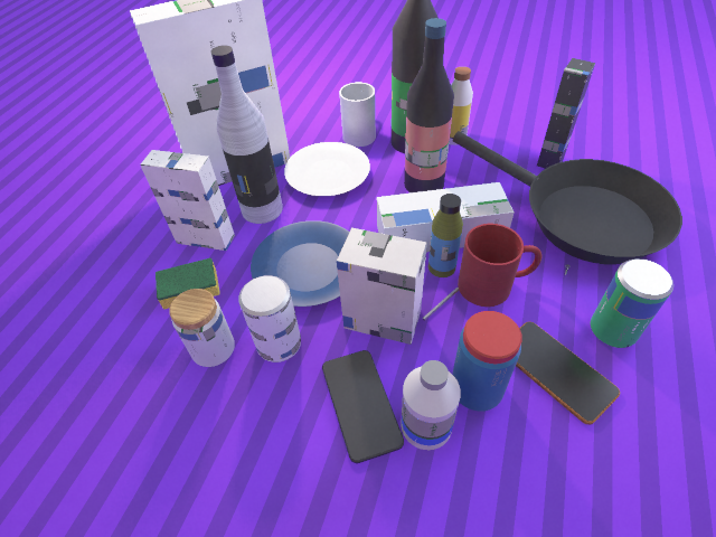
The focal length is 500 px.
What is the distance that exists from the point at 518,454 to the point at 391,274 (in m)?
0.272

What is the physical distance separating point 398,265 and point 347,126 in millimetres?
488

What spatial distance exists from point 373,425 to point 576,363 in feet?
0.962

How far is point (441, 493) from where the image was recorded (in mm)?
590

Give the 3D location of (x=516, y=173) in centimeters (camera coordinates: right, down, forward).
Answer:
(28.4, -16.9, 89.3)

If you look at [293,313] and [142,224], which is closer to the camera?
[293,313]

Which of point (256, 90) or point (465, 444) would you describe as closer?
point (465, 444)

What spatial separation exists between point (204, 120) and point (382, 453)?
624 mm

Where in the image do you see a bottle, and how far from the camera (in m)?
(445, 236), 0.730 m

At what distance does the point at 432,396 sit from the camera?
0.544 metres

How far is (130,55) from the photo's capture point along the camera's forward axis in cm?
134.7

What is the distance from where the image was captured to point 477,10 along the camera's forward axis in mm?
1435

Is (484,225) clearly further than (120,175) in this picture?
No

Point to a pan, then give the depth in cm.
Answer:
(594,206), 88.7 cm

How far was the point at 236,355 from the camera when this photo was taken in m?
0.725

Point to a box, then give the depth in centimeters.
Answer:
[189, 198], 77.8 centimeters

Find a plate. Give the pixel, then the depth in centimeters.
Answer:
(327, 169), 98.7 centimeters

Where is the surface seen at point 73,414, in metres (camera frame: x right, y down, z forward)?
(-0.386, 0.198, 0.676)

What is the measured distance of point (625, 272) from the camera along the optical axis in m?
0.638

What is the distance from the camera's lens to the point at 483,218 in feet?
2.609

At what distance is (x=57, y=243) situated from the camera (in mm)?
891
